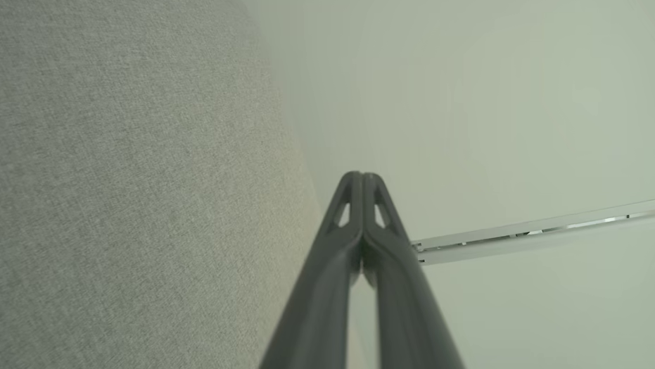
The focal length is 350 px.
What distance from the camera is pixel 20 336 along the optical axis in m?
0.161

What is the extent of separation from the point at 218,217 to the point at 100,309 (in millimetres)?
115

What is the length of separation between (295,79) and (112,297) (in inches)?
29.59

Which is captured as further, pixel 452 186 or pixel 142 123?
pixel 452 186

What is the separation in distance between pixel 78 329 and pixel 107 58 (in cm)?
16.3

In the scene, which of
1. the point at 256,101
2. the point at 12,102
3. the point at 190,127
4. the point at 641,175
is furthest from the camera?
the point at 641,175

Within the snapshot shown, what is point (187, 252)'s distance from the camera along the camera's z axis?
25.8 centimetres

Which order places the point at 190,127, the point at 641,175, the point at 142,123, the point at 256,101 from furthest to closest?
the point at 641,175 → the point at 256,101 → the point at 190,127 → the point at 142,123

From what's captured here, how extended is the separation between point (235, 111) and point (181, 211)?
0.464 ft

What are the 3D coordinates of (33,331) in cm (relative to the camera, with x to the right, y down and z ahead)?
(-13.7, 6.8, 16.5)

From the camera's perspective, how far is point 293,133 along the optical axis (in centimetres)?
51.1

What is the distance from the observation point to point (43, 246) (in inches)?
6.84

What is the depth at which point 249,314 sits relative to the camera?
312mm

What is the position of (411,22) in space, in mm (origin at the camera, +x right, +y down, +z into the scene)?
(200, -386, 779)

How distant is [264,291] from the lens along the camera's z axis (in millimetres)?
341

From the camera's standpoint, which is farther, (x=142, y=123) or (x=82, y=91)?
(x=142, y=123)

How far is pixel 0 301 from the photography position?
6.12 inches

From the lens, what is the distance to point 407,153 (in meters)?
0.870

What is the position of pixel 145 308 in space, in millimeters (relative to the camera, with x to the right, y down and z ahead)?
(-111, 76, 219)

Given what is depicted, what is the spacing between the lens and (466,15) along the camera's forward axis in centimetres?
74.9

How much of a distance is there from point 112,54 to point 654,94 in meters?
1.041

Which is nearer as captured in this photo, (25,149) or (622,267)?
(25,149)

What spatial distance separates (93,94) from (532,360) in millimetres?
1186
